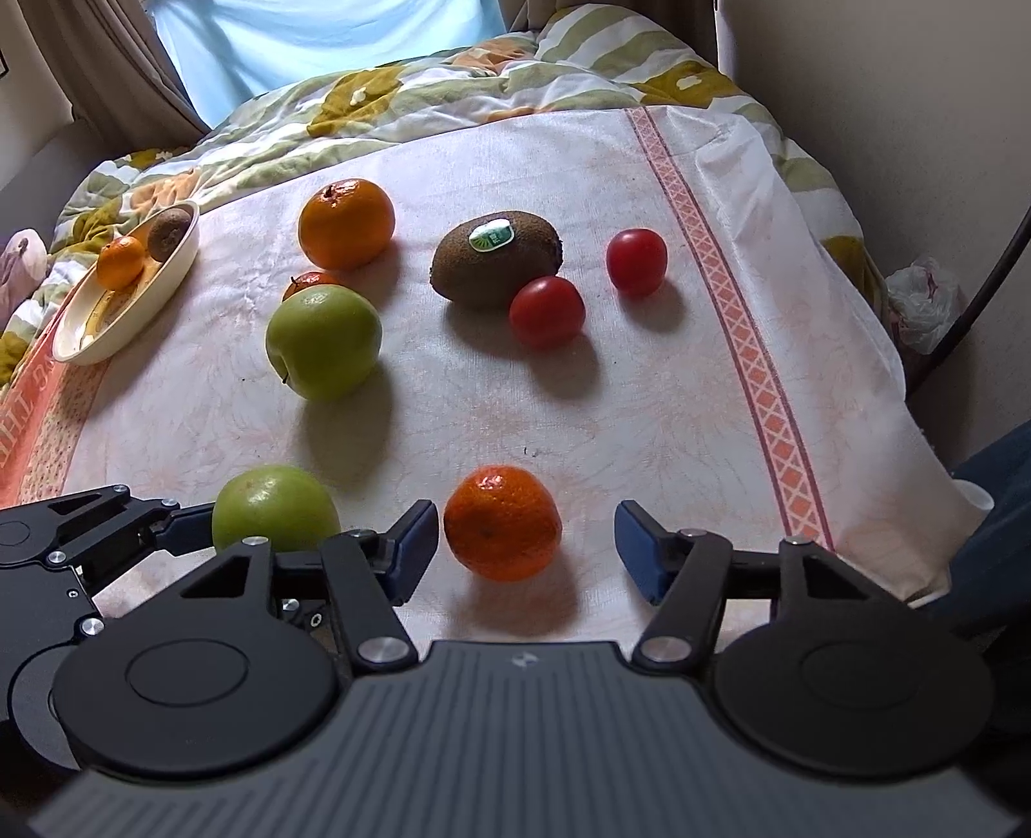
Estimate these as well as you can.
To end up at the kiwi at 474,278, does the mandarin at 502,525 have to move farther from the camera or closer to it?
farther
Relative to the mandarin, is the bowl at 120,321 on the left or the right in the image?
left
what move in the camera's directions, left/right, up/down and forward/back, gets the white cloth at 642,411 to where the mandarin at 502,525 is? Give it in inches.
left by 2, down by 1, back by 2
